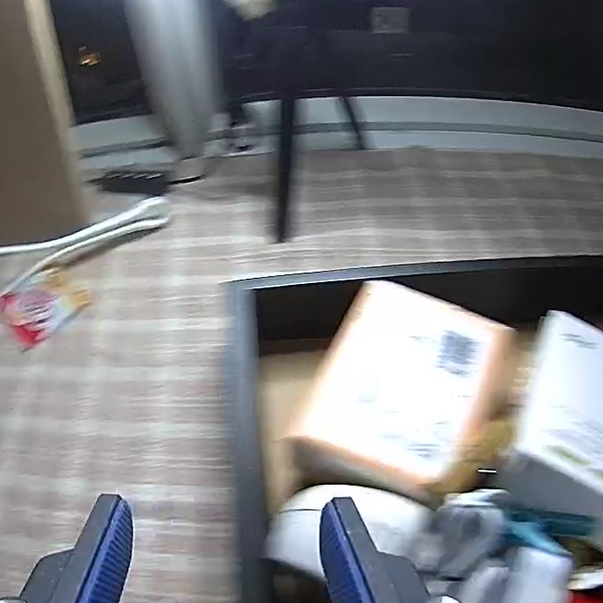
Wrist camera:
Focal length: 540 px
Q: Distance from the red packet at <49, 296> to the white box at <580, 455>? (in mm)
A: 355 millimeters.
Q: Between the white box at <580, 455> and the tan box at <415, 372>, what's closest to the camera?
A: The white box.
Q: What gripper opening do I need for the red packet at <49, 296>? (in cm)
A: 5.8 centimeters.
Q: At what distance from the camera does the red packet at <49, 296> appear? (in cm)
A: 38.6 centimeters.
